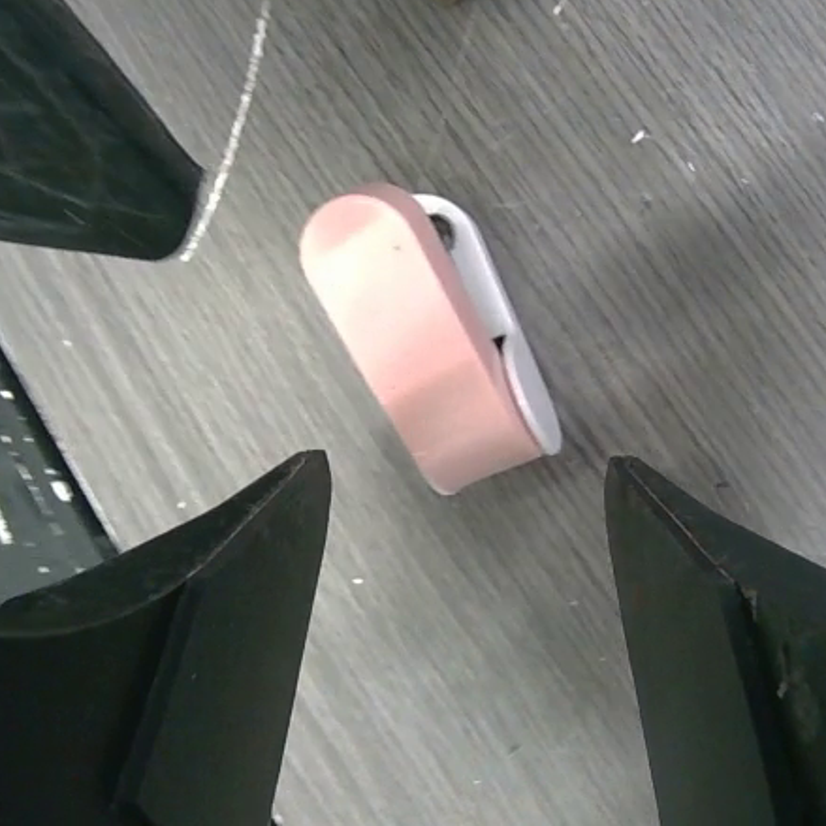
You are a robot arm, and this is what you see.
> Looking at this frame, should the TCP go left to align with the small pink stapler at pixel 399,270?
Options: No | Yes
Yes
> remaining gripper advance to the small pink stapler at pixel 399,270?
1.6 centimeters
